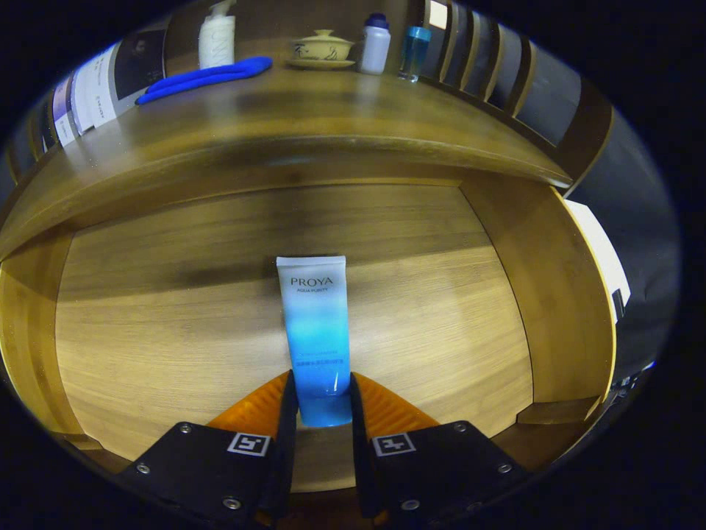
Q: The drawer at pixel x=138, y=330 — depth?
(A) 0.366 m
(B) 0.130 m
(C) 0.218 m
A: (B)
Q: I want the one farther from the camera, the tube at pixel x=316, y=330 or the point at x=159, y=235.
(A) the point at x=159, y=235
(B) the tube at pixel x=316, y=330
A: (A)
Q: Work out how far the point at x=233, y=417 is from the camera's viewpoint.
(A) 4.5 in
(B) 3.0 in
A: (B)
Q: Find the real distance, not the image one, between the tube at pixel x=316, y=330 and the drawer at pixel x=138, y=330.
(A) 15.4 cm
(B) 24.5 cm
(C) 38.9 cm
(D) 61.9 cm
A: (A)
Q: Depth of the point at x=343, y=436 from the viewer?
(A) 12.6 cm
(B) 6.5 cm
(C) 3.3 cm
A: (A)
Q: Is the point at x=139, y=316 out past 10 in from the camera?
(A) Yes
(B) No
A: (B)
